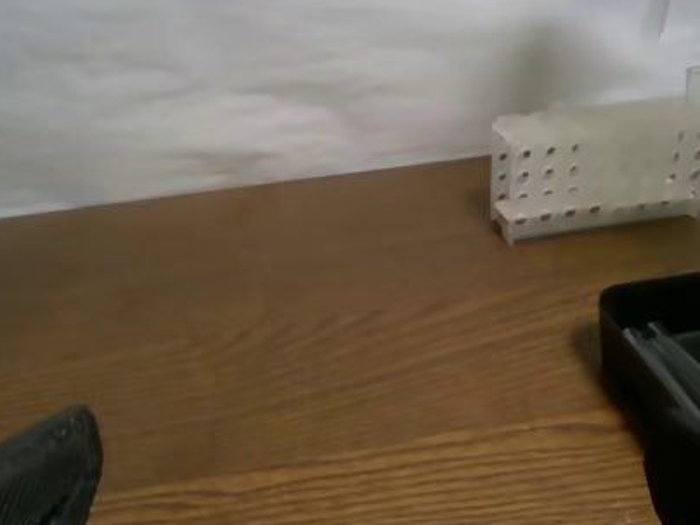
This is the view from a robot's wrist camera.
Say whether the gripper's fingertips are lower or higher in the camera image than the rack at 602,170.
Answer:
lower
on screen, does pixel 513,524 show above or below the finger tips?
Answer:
below
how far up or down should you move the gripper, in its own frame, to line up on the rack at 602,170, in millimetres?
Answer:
down: 84
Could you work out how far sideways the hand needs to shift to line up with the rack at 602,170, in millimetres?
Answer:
right: 182
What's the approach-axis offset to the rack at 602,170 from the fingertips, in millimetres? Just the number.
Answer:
375
